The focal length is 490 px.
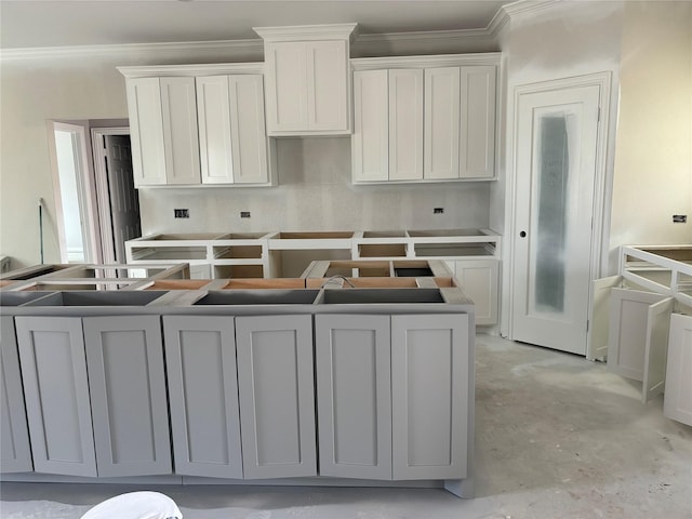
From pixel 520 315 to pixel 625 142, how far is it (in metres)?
1.47

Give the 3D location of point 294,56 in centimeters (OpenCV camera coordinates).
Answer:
(-43, -169, 410)

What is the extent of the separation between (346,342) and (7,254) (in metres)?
4.61

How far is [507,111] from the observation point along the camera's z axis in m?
3.86

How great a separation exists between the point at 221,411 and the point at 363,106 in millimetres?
3001

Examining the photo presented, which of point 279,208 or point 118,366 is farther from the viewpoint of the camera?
point 279,208

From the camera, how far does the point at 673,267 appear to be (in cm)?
279

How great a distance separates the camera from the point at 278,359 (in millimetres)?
1959

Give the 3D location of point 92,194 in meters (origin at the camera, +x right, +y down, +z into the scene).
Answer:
(-2.79, -0.72, 5.40)

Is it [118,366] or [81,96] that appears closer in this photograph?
[118,366]

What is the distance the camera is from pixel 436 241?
4.10 meters

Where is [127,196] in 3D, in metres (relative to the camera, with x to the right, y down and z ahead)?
(-2.63, -0.76, 5.89)

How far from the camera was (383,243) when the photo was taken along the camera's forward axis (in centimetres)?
418

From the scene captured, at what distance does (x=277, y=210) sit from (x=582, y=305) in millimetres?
2817

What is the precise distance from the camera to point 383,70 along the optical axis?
413cm

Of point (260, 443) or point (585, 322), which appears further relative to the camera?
point (585, 322)

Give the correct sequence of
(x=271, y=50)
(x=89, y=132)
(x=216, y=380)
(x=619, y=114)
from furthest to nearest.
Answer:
(x=89, y=132)
(x=271, y=50)
(x=619, y=114)
(x=216, y=380)

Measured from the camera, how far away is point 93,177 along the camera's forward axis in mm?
5402

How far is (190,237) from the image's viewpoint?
481 centimetres

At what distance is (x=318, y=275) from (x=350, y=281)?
0.30 metres

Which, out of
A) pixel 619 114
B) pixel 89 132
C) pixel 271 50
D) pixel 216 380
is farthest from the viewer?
pixel 89 132

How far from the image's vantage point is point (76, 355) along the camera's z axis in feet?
6.46

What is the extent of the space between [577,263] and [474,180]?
1.15 m
